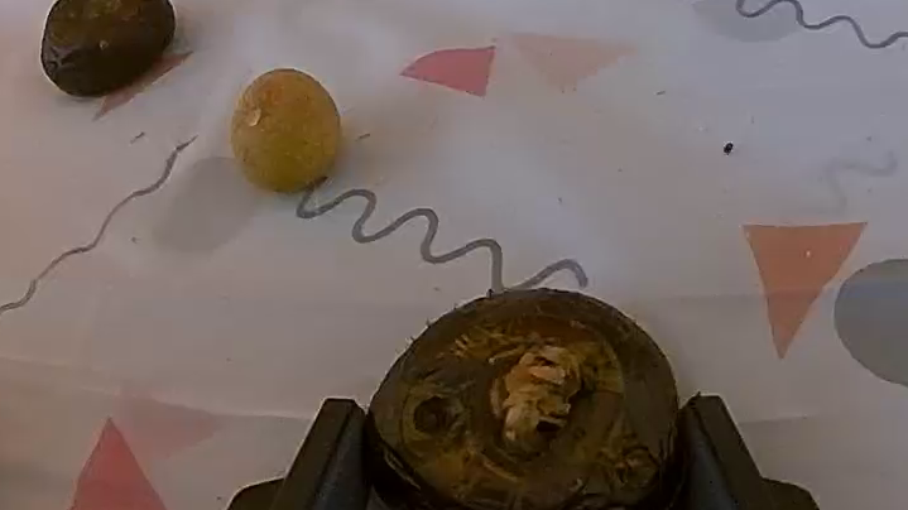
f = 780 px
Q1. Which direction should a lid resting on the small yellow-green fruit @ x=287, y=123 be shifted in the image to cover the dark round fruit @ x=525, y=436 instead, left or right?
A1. Right

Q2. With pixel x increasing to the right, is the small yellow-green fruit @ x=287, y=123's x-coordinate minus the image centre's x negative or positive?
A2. Negative

